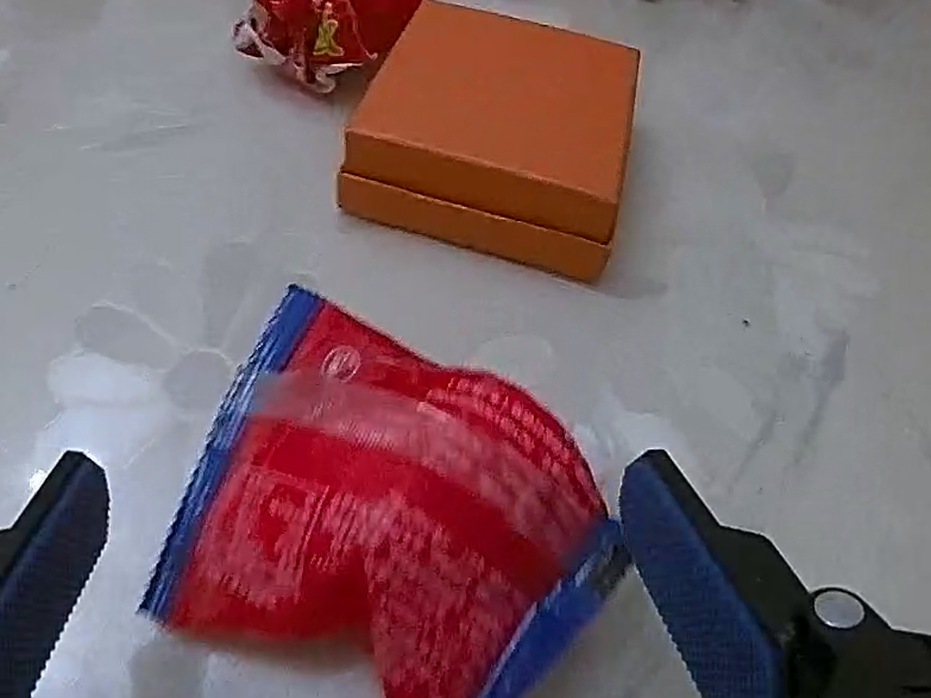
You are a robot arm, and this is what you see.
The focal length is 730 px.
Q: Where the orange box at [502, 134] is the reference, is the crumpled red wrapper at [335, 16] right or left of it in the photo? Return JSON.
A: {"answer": "left"}
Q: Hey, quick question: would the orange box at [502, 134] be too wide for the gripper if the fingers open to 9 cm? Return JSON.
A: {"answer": false}
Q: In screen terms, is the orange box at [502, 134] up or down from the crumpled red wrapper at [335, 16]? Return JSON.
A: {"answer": "down"}
